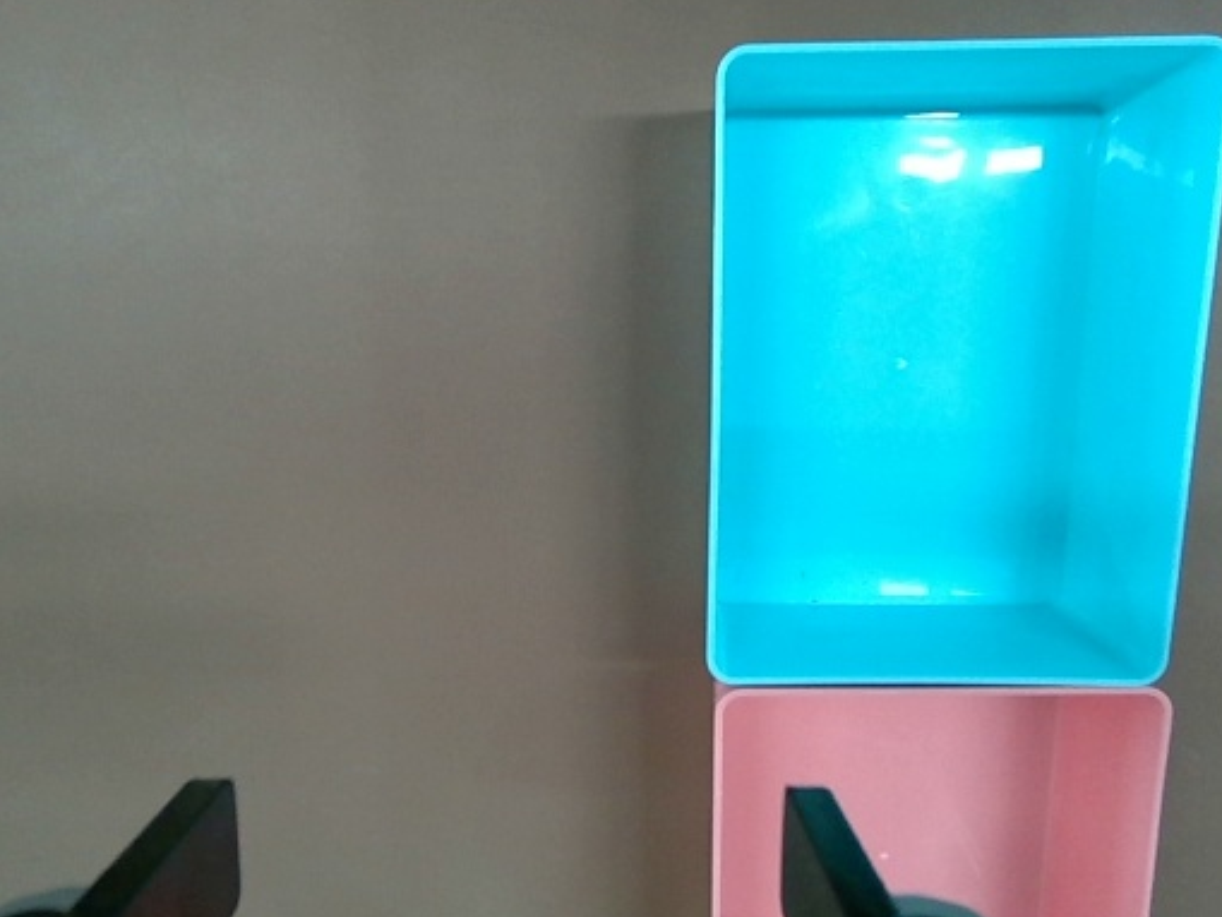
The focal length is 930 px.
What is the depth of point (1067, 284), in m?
0.55
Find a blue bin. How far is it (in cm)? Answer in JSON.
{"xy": [966, 231], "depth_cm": 54.3}
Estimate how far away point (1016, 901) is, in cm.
61.9
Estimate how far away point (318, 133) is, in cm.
54.7
